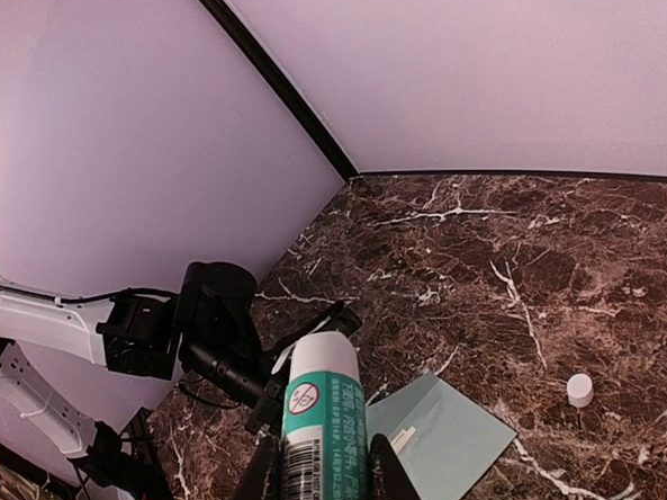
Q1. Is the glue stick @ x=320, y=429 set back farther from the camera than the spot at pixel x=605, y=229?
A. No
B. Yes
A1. A

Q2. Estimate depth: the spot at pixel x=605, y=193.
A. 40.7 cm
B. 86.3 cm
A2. A

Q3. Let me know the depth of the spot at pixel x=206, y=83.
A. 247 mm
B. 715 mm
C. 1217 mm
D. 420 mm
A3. B

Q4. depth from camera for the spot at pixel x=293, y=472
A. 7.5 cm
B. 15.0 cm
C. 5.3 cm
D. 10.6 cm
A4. A

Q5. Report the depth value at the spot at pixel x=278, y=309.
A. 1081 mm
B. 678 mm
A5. B

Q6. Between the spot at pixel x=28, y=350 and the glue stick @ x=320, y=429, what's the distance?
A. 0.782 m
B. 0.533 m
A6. A

